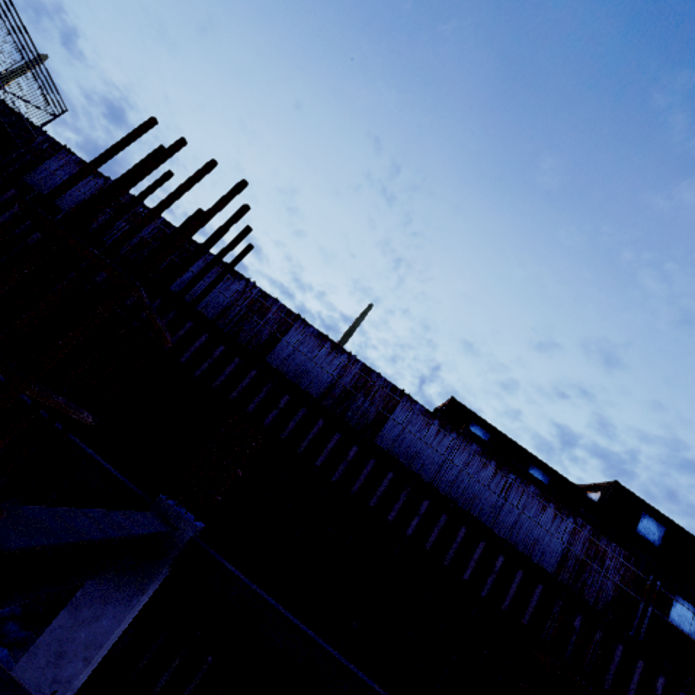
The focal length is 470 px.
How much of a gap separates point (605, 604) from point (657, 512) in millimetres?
5471

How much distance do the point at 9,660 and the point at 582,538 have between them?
13.2m

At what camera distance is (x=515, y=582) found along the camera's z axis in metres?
10.5

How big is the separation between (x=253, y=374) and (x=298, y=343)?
319 centimetres

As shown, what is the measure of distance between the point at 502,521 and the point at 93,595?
10876mm

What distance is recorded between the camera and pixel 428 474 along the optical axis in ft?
44.2

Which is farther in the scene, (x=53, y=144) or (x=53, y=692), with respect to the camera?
(x=53, y=144)

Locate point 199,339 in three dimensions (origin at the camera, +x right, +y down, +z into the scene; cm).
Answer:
(-357, -22, 1134)

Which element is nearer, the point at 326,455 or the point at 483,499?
the point at 326,455

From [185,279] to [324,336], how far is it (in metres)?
4.70

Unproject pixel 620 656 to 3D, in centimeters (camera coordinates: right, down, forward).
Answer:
(582, 655, 1030)

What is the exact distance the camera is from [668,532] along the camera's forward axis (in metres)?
16.4

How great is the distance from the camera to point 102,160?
1.63m

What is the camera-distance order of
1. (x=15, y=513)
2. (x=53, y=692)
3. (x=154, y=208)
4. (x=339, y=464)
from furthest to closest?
(x=339, y=464) → (x=53, y=692) → (x=15, y=513) → (x=154, y=208)

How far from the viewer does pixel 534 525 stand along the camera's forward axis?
13416mm

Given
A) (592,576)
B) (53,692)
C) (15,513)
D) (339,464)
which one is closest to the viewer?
(15,513)

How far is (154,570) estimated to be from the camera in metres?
5.58

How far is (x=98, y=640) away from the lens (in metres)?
5.30

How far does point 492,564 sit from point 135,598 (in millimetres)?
7824

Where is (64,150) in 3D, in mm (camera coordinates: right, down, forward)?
(-9535, -6678, 15424)

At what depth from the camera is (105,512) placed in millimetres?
3929

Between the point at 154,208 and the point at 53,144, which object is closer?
the point at 154,208

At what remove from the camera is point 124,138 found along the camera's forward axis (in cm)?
166
